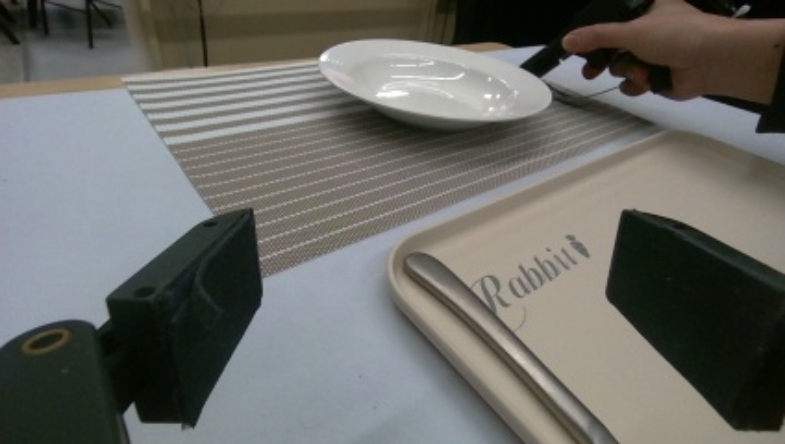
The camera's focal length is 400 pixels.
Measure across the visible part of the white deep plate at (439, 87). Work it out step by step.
Physical size ≈ 19.7 cm
Opposite edges: (318, 67), (546, 105)
Size in the image = √((546 - 318)² + (105 - 67)²) = 231 px
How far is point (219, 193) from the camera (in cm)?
24.2
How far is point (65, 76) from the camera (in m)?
2.07
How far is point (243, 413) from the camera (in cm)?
14.2
